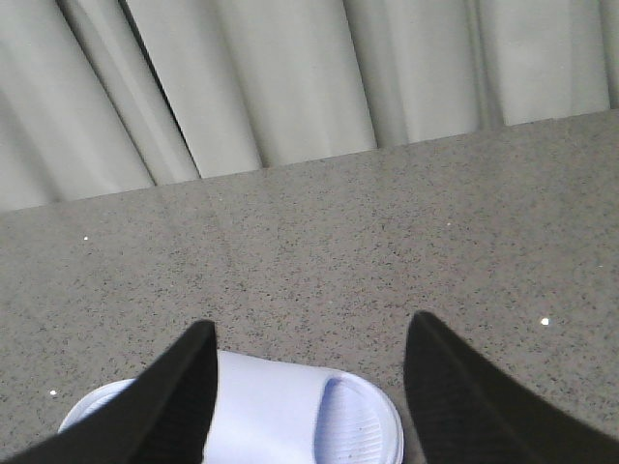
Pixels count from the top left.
Q1. what is distance of the slipper at pixel <286, 413> to the camera
Answer in centimeters. Roughly is fine.
A1. 29 cm.

Q2. Before approaching the slipper at pixel <286, 413>, how far must I move horizontally and vertically to be lined up? Answer in centimeters. Roughly is fine.
A2. Left 1 cm, down 14 cm.

